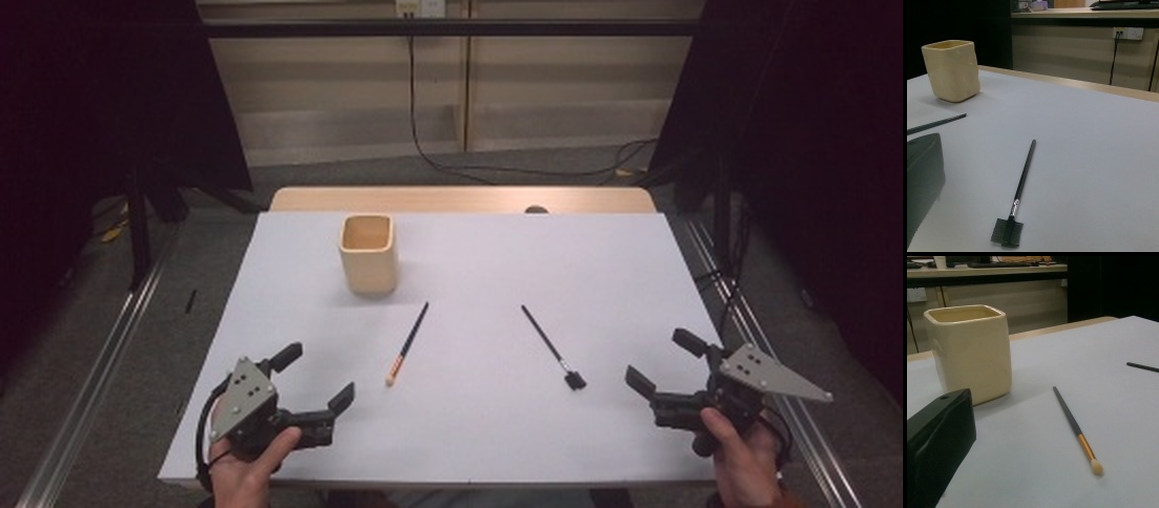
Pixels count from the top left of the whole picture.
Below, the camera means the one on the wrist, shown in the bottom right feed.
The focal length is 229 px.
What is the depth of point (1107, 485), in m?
0.199
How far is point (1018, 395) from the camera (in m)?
0.321
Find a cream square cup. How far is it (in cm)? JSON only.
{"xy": [971, 352], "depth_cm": 25.5}
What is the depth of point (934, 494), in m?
0.065
